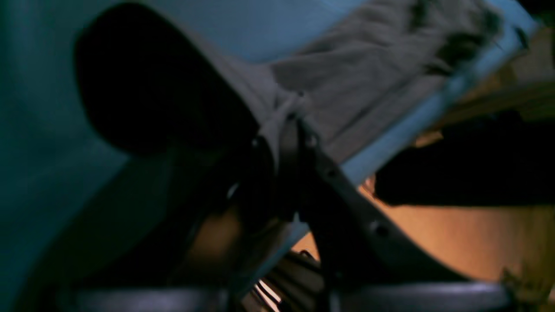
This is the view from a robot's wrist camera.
<question>Under 0.5 m from the camera, the T-shirt at pixel (368,78)?</question>
<answer>Yes</answer>
<question>Between the point at (142,159) and the point at (472,262), what's closest to the camera? Answer in a sentence.</question>
<answer>It's the point at (142,159).</answer>
<question>What is the distance between the camera and the point at (545,229)? I need it in m. Answer in a sentence.</question>
<answer>It's roughly 1.737 m from the lens.</answer>
